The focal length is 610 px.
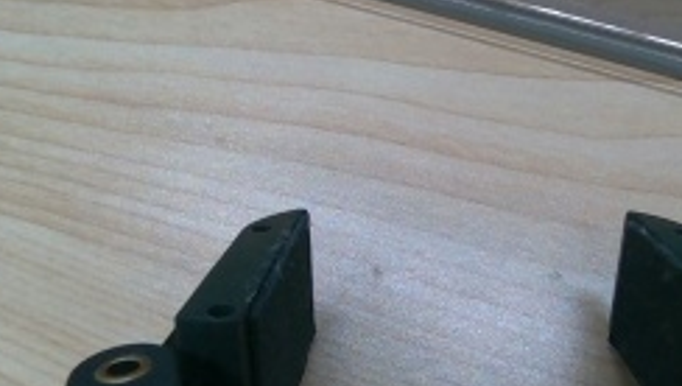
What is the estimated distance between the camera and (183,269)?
0.120 meters

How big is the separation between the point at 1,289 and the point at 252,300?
0.074 m

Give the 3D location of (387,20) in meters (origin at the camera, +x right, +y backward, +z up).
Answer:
(0.012, -0.152, 0.042)

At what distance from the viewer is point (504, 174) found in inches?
4.90

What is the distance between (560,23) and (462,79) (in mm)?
30

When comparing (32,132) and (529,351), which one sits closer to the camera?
(529,351)

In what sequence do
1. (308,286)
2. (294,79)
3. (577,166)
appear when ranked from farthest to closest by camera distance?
(294,79) > (577,166) > (308,286)

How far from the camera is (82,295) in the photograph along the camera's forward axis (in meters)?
0.119

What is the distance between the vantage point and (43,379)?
11.1 centimetres

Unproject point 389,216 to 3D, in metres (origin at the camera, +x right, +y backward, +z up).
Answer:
(0.010, -0.122, -0.005)

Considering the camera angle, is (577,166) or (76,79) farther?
(76,79)

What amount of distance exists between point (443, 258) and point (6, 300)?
82 mm

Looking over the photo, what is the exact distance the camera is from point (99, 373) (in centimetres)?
6.6

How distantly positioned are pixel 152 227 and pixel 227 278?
5.4 cm

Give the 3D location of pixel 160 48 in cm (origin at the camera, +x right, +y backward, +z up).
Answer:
(-4.2, -15.3, 3.4)

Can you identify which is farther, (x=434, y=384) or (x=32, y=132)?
(x=32, y=132)

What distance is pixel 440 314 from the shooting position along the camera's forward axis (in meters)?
0.109

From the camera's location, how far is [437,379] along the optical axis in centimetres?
10.3

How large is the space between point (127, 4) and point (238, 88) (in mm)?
42

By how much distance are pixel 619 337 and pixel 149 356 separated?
0.254 feet

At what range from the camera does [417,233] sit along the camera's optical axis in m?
0.119

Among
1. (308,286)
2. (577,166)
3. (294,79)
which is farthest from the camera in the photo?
(294,79)

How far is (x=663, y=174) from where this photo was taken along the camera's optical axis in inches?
4.74
